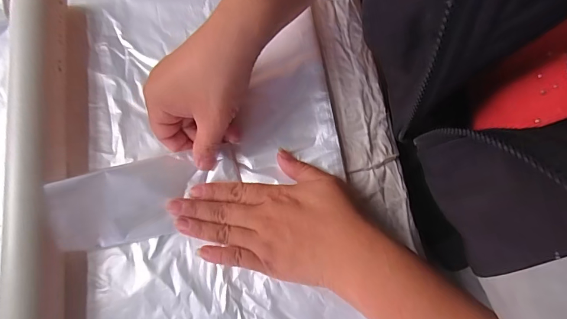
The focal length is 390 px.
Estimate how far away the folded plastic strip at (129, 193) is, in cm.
30.5
